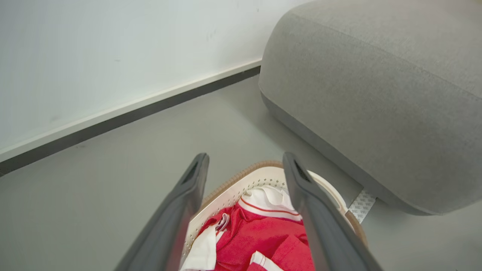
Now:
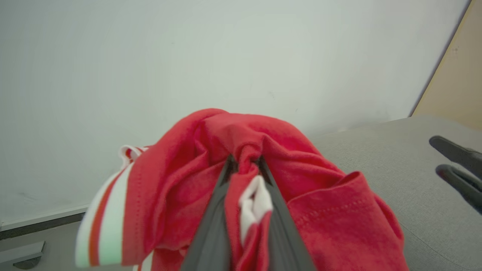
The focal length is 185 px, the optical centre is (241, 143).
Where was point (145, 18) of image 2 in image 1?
out of view
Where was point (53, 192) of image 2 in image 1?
out of view
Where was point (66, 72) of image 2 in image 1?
out of view
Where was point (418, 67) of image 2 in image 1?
out of view
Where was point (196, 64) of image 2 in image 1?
out of view
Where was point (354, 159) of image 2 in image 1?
[369, 12]
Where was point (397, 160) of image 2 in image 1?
[423, 11]
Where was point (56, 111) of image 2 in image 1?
out of view
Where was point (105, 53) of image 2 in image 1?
out of view
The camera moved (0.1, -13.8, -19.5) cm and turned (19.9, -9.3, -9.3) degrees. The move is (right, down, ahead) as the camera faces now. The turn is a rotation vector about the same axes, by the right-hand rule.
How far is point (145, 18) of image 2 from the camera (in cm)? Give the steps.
Same point in image 1: out of view, so can't triangulate
Depth ≈ 48.5 cm
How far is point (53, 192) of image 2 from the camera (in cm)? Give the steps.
Same point in image 1: out of view, so can't triangulate
Depth ≈ 58.9 cm
